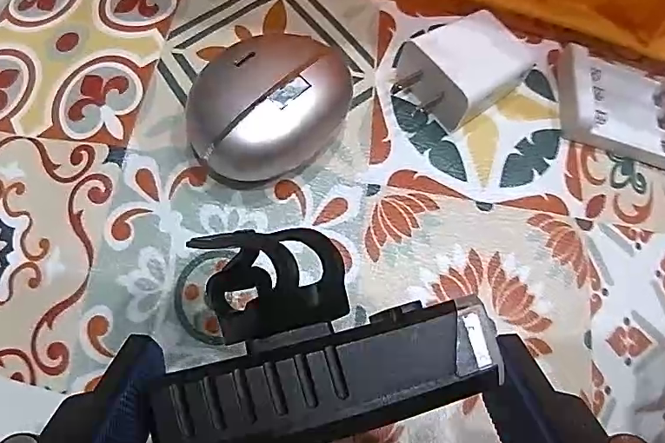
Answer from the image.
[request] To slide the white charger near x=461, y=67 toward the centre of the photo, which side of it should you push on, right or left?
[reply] Right
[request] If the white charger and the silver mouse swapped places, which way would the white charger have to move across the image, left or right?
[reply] Left
